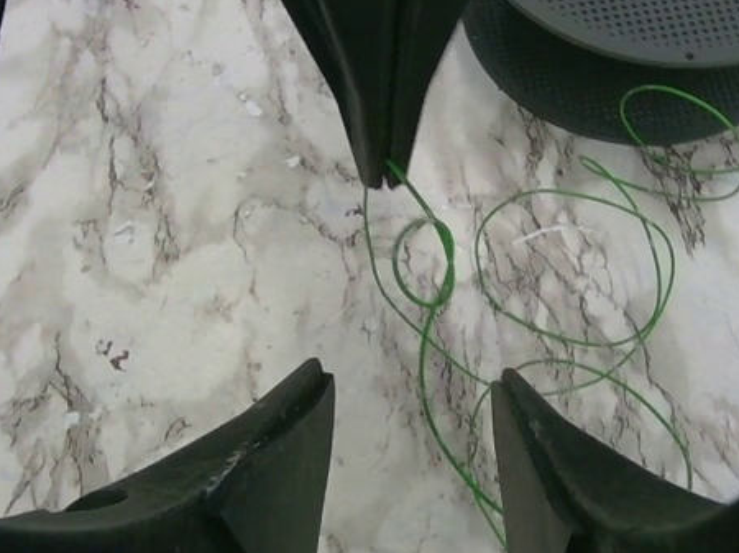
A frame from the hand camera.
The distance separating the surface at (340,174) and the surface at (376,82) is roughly 183 millimetres.
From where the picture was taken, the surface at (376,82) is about 164 millimetres away.
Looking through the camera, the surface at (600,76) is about 341 millimetres away.
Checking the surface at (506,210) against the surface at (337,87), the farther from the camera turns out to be the surface at (506,210).
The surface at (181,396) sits 312 millimetres from the camera.
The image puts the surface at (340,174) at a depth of 346 millimetres.
